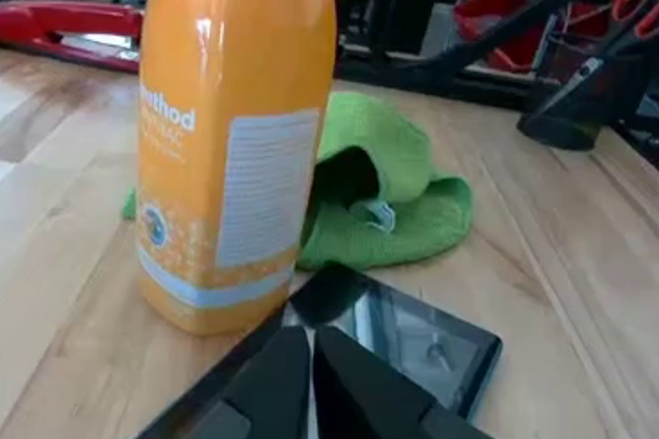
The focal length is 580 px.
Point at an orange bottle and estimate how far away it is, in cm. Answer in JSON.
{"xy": [239, 38], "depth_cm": 22.8}
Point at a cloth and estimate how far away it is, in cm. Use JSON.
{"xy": [389, 206], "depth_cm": 41.9}
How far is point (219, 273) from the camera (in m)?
0.287
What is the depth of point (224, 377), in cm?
28.6
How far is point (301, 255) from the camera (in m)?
0.374
